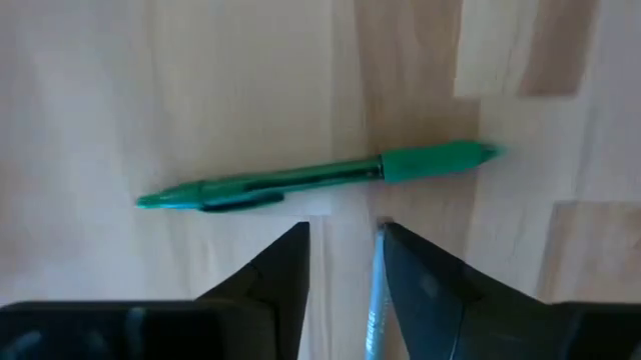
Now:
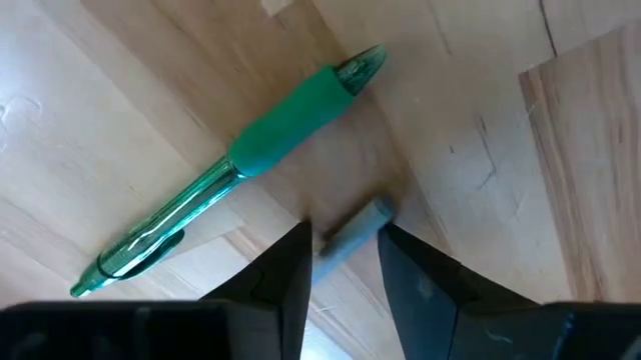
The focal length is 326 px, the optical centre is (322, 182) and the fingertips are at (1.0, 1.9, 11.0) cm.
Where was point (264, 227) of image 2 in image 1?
[342, 224]
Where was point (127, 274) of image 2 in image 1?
[214, 207]
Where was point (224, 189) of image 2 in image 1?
[339, 179]
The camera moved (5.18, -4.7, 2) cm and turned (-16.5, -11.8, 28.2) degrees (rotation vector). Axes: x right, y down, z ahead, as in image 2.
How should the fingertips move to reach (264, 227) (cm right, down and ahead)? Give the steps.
Same point in image 1: (342, 224)
Lens distortion: small
With the camera's turn undone = (342, 224) rotated by (16.5, 11.8, -28.2) degrees = (405, 101)
Disparity in x = 405 - 264 = 141 px
Pixels from centre = 405 - 322 = 83 px
Depth = (focal length · move right - pixels from centre · move ahead) / disparity = (326 · 5.18 - 83 · 2) / 141 = (1688.68 - 166) / 141 = 1522.68 / 141 = 10.8 cm
Right of the camera = (x - centre x) · depth / focal length = (264 - 322) · 10.8 / 326 = -1.9 cm
Down from the camera = (y - centre y) · depth / focal length = (227 - 182) · 10.8 / 326 = 1.5 cm
Offset = (right, down, depth) - fingertips = (-1.9, 1.5, 10.8) - (1.0, 1.9, 11.0) = (-2.9, -0.4, -0.2) cm
Between the fingers? maybe
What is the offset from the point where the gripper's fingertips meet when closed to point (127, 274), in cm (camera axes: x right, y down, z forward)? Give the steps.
Same point in image 1: (214, 207)
Lens distortion: small
With the camera's turn undone = (214, 207) rotated by (16.5, 11.8, -28.2) degrees = (284, 147)
Disparity in x = 284 - 127 = 157 px
Pixels from centre = 284 - 322 = -38 px
Depth = (focal length · move right - pixels from centre · move ahead) / disparity = (326 · 5.18 - (-38) · 2) / 157 = (1688.68 - (-76)) / 157 = 1764.68 / 157 = 11.2 cm
Right of the camera = (x - centre x) · depth / focal length = (127 - 322) · 11.2 / 326 = -6.7 cm
Down from the camera = (y - centre y) · depth / focal length = (274 - 182) · 11.2 / 326 = 3.2 cm
Offset = (right, down, depth) - fingertips = (-6.7, 3.2, 11.2) - (1.0, 1.9, 11.0) = (-7.7, 1.3, 0.2) cm
Between the fingers? no
